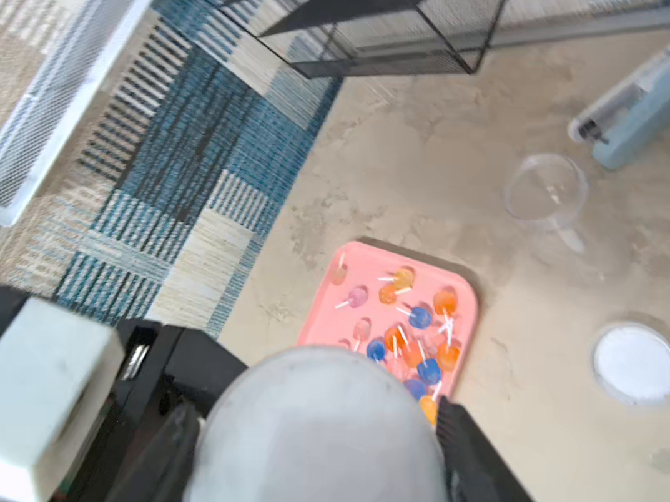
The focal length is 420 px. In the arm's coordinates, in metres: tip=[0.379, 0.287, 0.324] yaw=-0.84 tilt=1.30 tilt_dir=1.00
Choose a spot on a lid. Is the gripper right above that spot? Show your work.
Lid: pixel (310, 487)
Going straight down, the gripper lands at: (321, 436)
Gap right in the image ≈ 0.010 m, after correcting for the viewing angle (in raw pixels, the point is left of the landing spot)
Gap up in the image ≈ -0.012 m
Image right, in the arm's axes = (cos(yaw), sin(yaw)) = (cos(-0.84), sin(-0.84)) = (0.667, -0.745)
Image up, in the arm's axes = (-sin(yaw), cos(yaw)) = (0.745, 0.667)
Move = gap right × image right + gap up × image up = 0.010 × (0.667, -0.745) + (-0.012) × (0.745, 0.667) = (-0.002, -0.015) m
Goal = tip + move = (0.379, 0.287) + (-0.002, -0.015) = (0.377, 0.272) m
Distance to move = √((-0.002)² + (-0.015)²) = 0.015 m
Lined up (within 0.02 m)? 0.015 < 0.02, so yes
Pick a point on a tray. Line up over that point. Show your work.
Tray: pixel (375, 260)
Going straight down, the gripper lands at: (321, 436)
Gap right in the image ≈ -0.183 m, after correcting for the viewing angle (in raw pixels, the point is right of the landing spot)
Gap up in the image ≈ 0.270 m
Image right, in the arm's axes = (cos(yaw), sin(yaw)) = (cos(-0.84), sin(-0.84)) = (0.667, -0.745)
Image up, in the arm's axes = (-sin(yaw), cos(yaw)) = (0.745, 0.667)
Move = gap right × image right + gap up × image up = -0.183 × (0.667, -0.745) + 0.270 × (0.745, 0.667) = (0.079, 0.316) m
Goal = tip + move = (0.379, 0.287) + (0.079, 0.316) = (0.458, 0.603) m
Distance to move = √(0.079² + 0.316²) = 0.326 m
Lined up before the move (within 0.02 m)? 0.326 ≥ 0.02, so no
